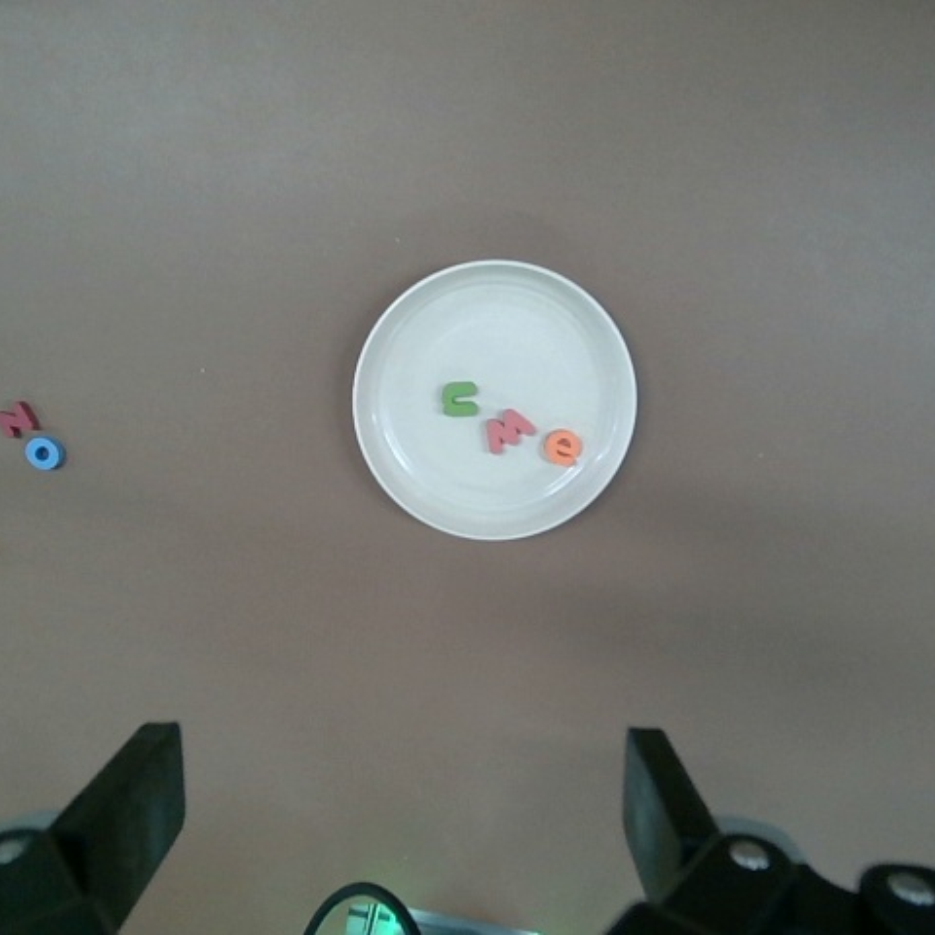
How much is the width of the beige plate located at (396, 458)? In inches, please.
7.8 inches or so.
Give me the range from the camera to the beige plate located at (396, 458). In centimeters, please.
Roughly 55.2 centimeters from the viewpoint.
